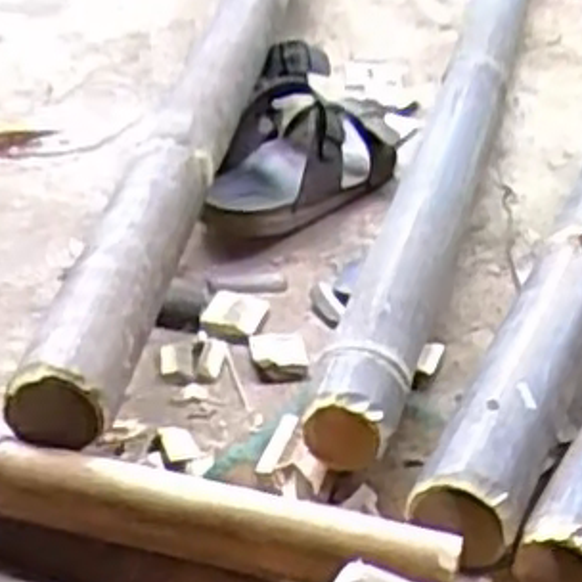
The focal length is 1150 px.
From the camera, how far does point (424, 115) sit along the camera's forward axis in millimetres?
1122

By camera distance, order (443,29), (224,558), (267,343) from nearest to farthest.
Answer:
(224,558)
(267,343)
(443,29)

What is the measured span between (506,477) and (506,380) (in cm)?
8.3

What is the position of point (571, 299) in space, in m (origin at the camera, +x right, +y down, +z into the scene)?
(0.197, 0.005, 0.797)

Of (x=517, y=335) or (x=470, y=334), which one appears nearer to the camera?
(x=517, y=335)

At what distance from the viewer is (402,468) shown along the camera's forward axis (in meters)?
0.77

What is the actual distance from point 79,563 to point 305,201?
1.459ft

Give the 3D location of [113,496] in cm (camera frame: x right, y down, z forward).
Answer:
(-9.3, 10.9, 61.0)

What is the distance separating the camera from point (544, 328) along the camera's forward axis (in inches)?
29.92

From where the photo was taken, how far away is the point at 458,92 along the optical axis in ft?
3.57

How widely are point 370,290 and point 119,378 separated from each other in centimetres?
21.6

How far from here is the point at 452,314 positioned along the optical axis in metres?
0.90

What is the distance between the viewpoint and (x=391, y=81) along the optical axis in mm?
1231

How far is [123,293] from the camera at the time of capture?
708mm

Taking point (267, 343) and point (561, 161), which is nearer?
point (267, 343)

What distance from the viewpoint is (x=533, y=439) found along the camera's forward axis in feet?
2.25

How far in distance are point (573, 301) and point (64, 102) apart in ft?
1.81

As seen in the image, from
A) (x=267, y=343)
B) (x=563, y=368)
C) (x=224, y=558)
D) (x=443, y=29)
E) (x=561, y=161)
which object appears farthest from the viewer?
(x=443, y=29)

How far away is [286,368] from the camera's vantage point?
2.721 feet

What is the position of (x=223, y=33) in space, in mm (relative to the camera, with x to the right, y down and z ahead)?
(-60, -234, 1105)

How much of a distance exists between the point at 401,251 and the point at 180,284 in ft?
0.57

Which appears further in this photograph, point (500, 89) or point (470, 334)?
point (500, 89)

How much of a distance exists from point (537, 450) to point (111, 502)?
25.6 cm
